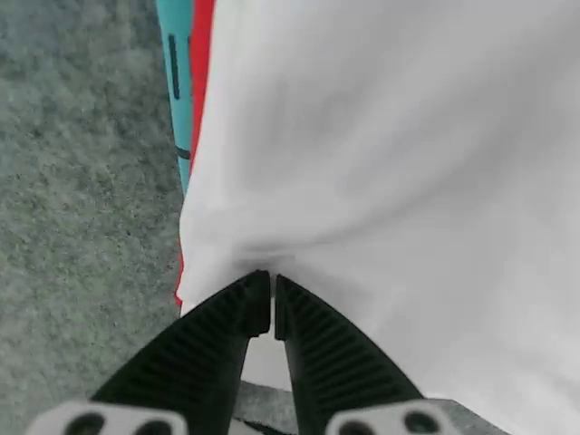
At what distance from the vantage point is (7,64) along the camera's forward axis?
15.5 cm

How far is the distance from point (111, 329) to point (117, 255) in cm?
5.3

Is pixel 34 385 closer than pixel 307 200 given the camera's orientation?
No

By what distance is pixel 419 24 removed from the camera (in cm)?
12.0

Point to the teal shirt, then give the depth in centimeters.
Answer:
(173,54), 11.7 centimeters

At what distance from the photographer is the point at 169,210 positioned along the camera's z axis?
18.3 centimetres

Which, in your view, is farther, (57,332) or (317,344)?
(57,332)

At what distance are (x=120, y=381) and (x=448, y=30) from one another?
126mm

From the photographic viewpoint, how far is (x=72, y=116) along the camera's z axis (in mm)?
164

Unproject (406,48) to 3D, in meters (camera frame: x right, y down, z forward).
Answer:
(0.032, -0.051, 0.123)

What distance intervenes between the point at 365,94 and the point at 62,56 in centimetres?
11.4

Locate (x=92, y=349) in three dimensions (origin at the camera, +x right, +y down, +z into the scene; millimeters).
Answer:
(-117, 75, 234)

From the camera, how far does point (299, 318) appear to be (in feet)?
0.363

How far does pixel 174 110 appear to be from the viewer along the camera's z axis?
12.4 centimetres

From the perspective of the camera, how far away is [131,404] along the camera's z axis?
80 millimetres

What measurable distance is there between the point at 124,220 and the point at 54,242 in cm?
4.0

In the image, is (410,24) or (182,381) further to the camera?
(410,24)

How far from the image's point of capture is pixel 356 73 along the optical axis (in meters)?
0.124
